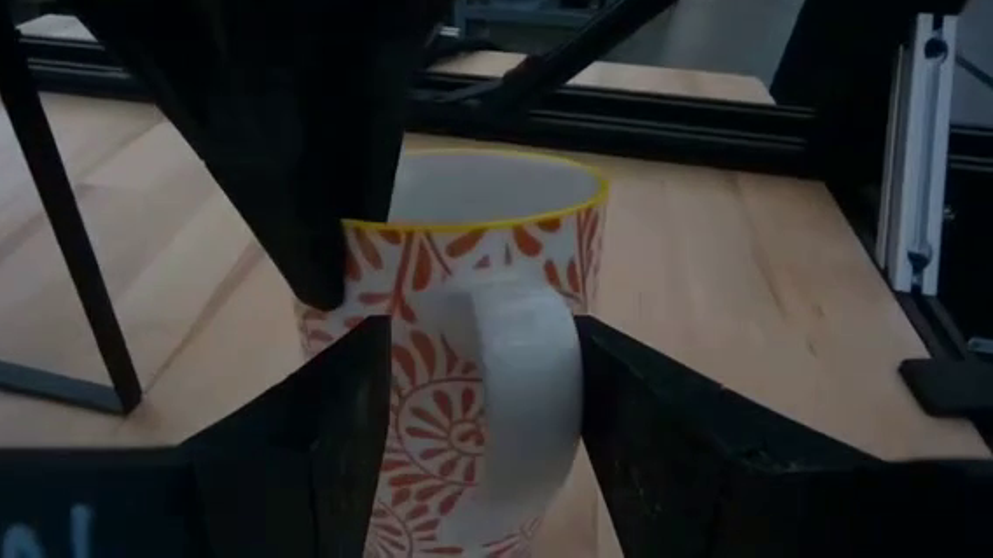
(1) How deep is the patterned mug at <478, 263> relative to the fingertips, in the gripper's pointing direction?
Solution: 7 mm more.
